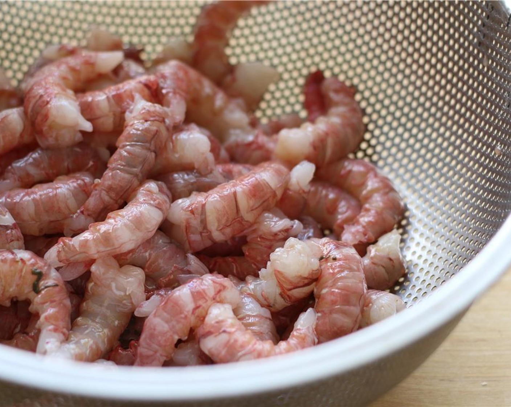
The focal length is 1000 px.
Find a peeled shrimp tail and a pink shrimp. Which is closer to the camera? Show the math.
Peeled shrimp tail: at (244, 341), depth ≈ 33.6 cm
Pink shrimp: at (126, 162), depth ≈ 39.0 cm
Comparison: 33.6 < 39.0
Closer: peeled shrimp tail
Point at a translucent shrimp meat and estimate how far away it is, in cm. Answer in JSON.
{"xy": [117, 228], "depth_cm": 36.4}
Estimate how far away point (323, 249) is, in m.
0.38
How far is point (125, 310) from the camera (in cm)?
37.2
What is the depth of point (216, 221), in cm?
38.6
